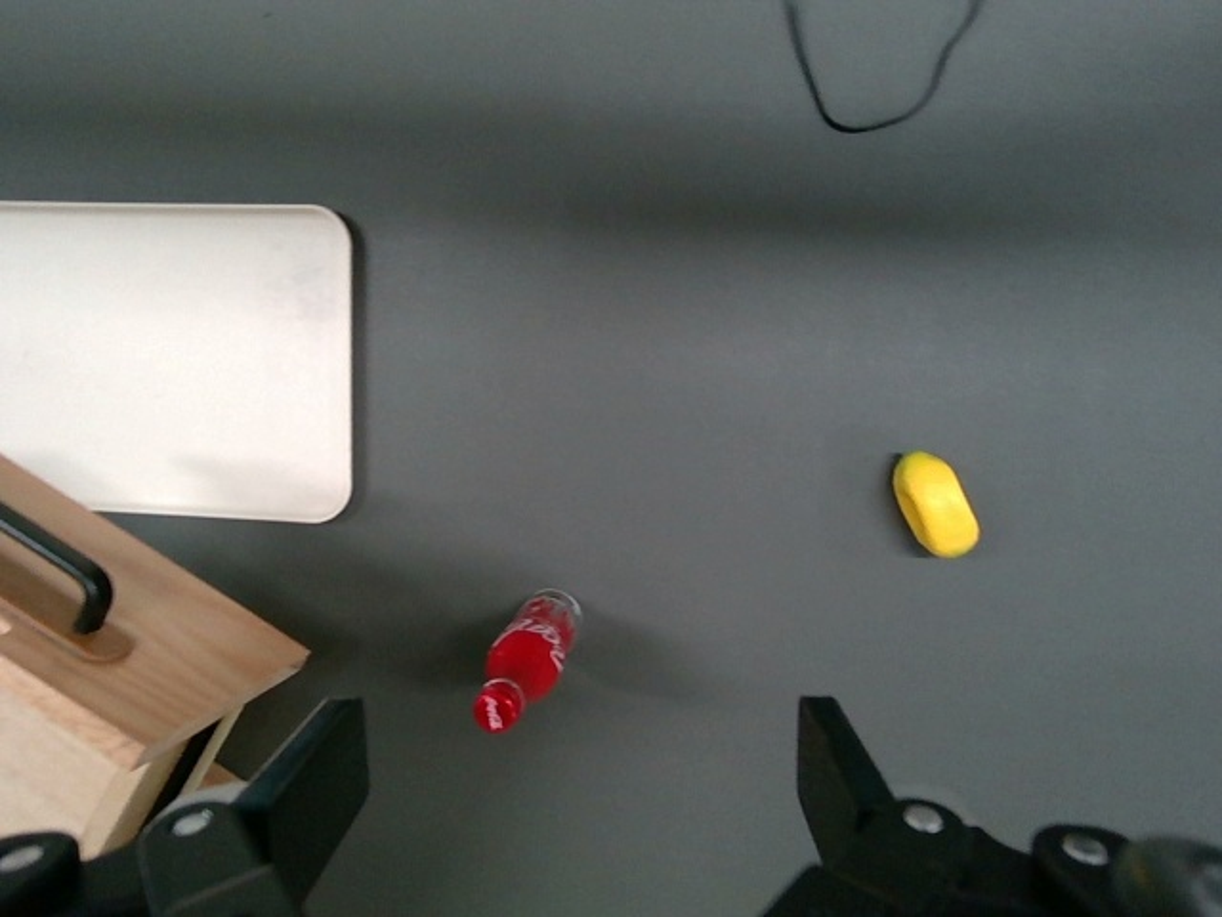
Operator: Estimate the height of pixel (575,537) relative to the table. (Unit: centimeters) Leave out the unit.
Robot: 0.0
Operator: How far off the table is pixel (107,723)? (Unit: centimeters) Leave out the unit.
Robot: 32.1
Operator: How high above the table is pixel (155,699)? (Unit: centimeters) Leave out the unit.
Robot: 29.0
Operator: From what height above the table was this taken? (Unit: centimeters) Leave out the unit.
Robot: 61.6
